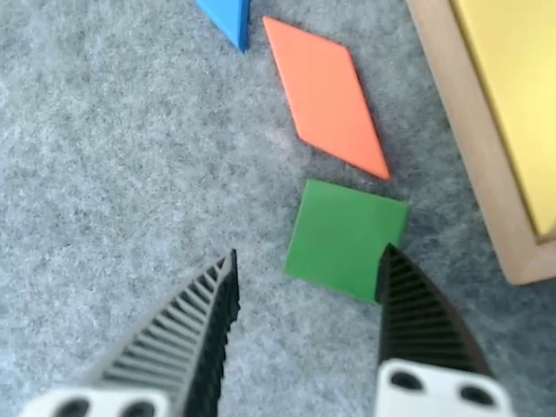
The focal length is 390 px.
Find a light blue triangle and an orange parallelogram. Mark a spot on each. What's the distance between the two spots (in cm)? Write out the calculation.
Light blue triangle: pixel (227, 17), depth ≈ 14.9 cm
Orange parallelogram: pixel (326, 96), depth ≈ 13.7 cm
Offset in the image plane ≈ 4.9 cm
Depth offset = 14.9 - 13.7 = 1.2 cm
Straight-line distance = √(offset in the image plane² + depth offset²) = √(4.9² + 1.2²) = 5.0 cm
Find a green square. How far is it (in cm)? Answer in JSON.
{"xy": [347, 237], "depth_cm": 13.4}
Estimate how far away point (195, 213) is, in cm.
16.0
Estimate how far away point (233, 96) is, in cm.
15.6
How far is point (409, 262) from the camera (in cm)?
11.0
